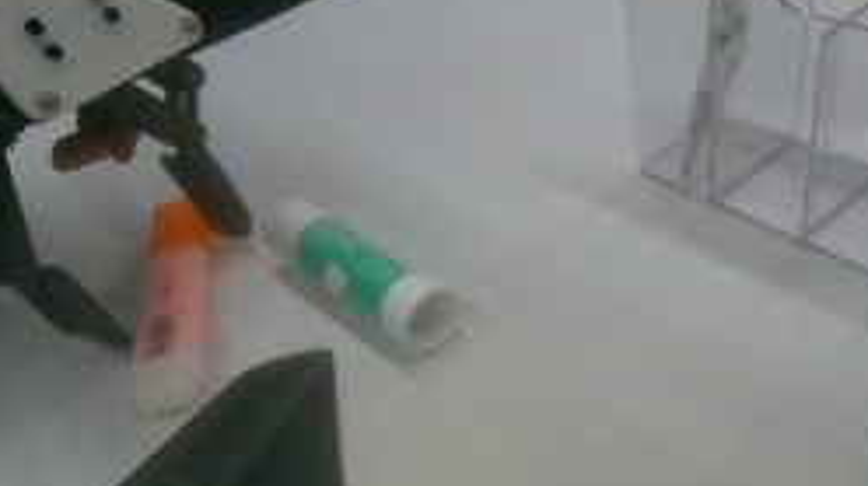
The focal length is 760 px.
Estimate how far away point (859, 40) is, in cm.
21.6
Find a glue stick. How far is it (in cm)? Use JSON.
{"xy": [365, 277], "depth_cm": 26.9}
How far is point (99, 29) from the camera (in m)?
0.221
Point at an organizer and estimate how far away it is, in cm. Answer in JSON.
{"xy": [838, 40], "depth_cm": 22.1}
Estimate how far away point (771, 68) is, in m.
0.245
